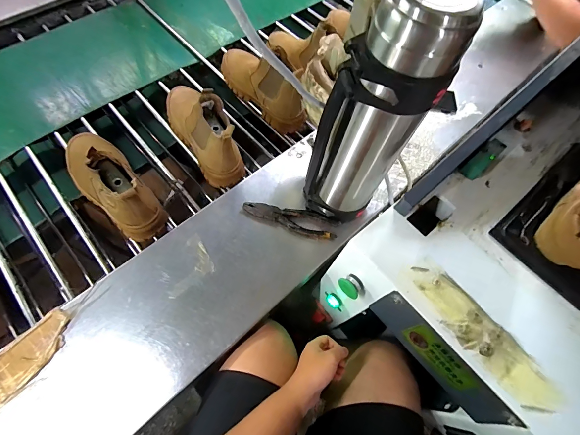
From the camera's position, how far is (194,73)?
1.34m

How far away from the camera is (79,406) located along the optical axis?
456mm

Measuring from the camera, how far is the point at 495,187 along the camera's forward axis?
1.809 feet

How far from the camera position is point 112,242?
1381 mm

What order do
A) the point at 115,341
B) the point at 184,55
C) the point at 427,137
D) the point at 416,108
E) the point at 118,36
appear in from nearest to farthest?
the point at 416,108 → the point at 115,341 → the point at 427,137 → the point at 118,36 → the point at 184,55

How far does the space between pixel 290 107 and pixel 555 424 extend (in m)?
0.68

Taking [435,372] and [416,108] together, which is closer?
[416,108]

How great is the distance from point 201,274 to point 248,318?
117 mm

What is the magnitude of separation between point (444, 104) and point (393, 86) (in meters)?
0.58

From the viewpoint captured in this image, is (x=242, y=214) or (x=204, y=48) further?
(x=204, y=48)

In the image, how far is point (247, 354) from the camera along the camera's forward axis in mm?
531

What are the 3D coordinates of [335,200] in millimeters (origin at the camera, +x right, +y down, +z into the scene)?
(85, -31, 616)

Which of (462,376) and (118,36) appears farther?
(118,36)

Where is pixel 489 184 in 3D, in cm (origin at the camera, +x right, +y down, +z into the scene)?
(33.0, -5.5, 55.4)

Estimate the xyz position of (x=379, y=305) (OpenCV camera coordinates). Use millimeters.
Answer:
(142, 142, 524)

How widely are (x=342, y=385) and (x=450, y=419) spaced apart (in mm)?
185

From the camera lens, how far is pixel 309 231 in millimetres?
626

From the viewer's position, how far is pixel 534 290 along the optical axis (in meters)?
0.47

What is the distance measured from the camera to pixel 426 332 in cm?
45.8

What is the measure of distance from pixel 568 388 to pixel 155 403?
0.56 m

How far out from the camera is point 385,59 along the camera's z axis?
0.36 metres

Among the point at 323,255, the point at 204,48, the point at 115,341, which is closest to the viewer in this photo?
the point at 115,341

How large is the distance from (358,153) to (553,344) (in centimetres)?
36.4
